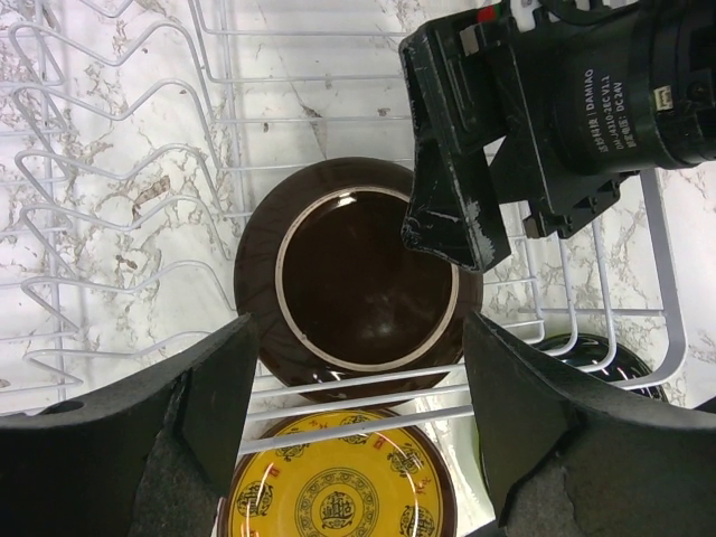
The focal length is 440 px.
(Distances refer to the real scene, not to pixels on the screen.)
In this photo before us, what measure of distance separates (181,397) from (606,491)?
7.6cm

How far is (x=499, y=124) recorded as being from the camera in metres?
0.178

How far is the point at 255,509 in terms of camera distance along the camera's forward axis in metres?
0.274

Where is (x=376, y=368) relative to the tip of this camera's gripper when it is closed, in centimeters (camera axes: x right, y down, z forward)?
(0.8, 3.6, 9.6)

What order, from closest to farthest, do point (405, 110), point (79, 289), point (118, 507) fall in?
point (118, 507) < point (79, 289) < point (405, 110)

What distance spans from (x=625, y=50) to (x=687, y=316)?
0.958 feet

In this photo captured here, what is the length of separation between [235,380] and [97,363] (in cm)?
20.3

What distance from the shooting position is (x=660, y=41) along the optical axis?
0.133 m

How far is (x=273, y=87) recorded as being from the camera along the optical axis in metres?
0.308

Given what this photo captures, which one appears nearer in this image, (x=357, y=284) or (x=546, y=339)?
(x=357, y=284)

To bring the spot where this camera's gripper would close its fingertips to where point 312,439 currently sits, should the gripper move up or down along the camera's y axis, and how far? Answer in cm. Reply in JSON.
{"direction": "down", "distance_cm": 5.2}

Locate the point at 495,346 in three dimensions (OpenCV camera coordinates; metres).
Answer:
(0.033, 0.019, 0.111)

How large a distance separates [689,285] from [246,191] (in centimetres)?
35.4

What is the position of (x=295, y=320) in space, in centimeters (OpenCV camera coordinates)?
(-3.8, 2.8, 24.6)

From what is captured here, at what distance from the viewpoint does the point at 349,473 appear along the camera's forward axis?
28.8cm

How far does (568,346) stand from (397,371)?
13.2cm

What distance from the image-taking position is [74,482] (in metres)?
0.057

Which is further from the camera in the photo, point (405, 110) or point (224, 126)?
point (405, 110)

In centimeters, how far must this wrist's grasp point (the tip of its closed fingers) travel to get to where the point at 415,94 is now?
9.6

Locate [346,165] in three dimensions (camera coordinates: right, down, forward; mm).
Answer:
(-11, -62, 261)

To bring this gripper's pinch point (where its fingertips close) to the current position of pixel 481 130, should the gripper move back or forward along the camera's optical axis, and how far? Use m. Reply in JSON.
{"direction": "forward", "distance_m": 0.023}

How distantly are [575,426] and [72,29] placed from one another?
1.202ft

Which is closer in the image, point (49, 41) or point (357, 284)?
point (357, 284)

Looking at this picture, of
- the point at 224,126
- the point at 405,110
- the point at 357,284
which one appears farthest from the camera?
the point at 405,110

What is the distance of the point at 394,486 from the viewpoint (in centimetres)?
29.2

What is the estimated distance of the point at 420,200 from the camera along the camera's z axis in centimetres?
22.3

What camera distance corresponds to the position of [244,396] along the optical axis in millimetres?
130
